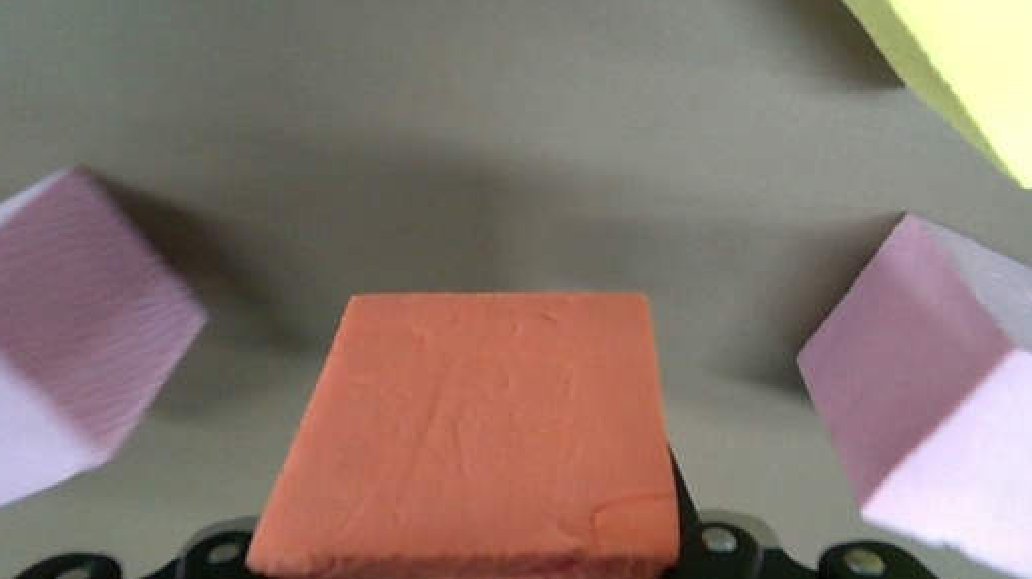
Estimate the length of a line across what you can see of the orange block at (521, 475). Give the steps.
Actual span ≈ 5.7 cm
Edges: (280, 475), (670, 475)
Span in pixels = 670 − 280 = 390 px
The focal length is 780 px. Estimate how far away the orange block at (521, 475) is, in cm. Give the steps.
Depth = focal length × actual span / span in pixels = 780 × 5.7 / 390 = 11.4 cm
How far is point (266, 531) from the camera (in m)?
0.10
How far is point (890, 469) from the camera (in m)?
0.18
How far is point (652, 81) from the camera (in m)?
0.20
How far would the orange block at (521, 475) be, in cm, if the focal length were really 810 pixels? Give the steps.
Depth = focal length × actual span / span in pixels = 810 × 5.7 / 390 = 11.8 cm
